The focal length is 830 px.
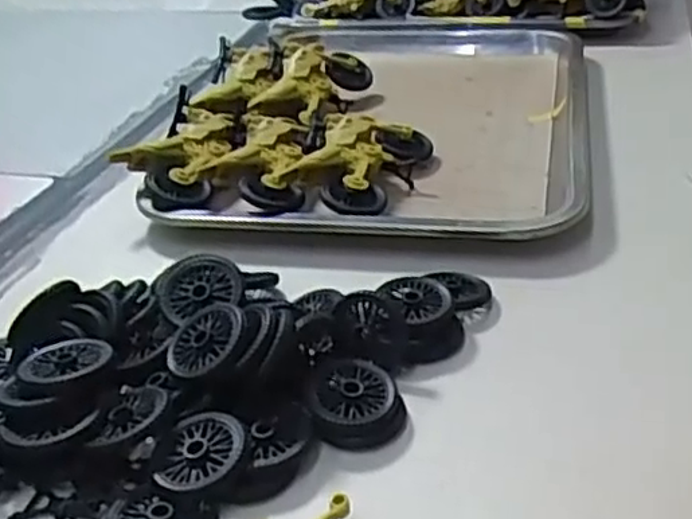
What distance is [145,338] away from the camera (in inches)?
14.93

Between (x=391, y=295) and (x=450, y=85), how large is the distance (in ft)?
1.067

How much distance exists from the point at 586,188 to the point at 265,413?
230 millimetres

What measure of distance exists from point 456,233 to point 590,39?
377mm

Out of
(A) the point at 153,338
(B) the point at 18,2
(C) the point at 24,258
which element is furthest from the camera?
(B) the point at 18,2

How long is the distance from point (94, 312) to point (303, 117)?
25.1cm

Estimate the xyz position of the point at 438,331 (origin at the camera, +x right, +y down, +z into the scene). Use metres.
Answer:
(0.043, 0.033, 0.385)

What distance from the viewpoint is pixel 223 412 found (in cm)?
33.0

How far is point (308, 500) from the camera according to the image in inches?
12.26

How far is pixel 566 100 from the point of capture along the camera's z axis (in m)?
0.590

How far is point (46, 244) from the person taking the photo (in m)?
0.501

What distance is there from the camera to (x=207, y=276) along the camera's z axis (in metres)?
0.382

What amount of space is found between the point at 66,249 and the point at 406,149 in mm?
216

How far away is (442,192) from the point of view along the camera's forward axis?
51.0cm

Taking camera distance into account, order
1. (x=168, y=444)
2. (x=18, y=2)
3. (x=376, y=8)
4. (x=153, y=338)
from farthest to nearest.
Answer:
(x=18, y=2), (x=376, y=8), (x=153, y=338), (x=168, y=444)

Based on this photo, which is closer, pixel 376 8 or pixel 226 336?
pixel 226 336

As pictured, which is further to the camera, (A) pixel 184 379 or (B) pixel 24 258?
(B) pixel 24 258

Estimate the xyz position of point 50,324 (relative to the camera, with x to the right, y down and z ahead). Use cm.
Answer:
(-13.1, 2.9, 37.7)

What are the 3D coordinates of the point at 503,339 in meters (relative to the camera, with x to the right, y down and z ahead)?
(0.074, 0.038, 0.388)

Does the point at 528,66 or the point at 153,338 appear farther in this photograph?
the point at 528,66

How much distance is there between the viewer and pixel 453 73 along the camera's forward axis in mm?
694

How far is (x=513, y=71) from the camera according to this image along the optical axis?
67.6 cm

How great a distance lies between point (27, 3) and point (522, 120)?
0.919m
